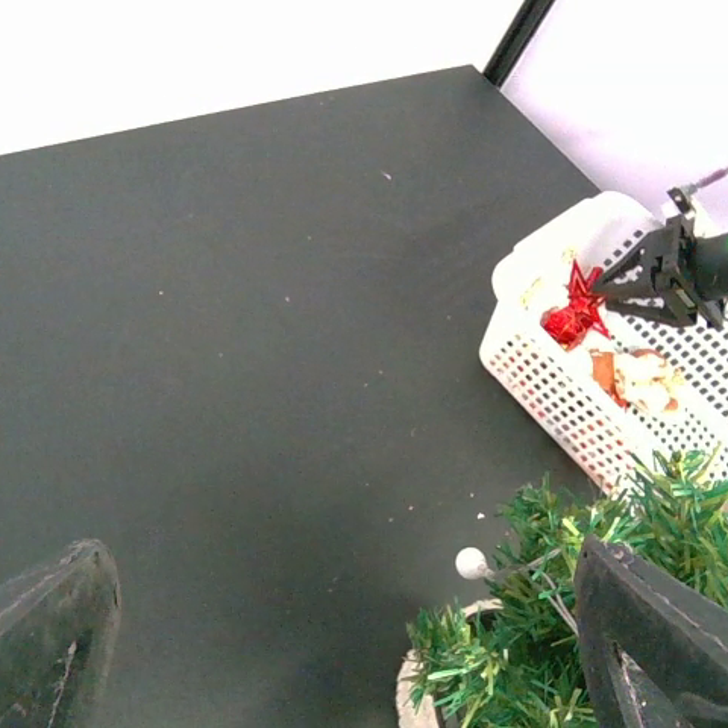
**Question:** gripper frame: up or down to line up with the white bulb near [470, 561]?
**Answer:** down

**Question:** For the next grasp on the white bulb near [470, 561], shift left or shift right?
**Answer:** right

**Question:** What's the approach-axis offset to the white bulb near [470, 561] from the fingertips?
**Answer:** 6.3 in

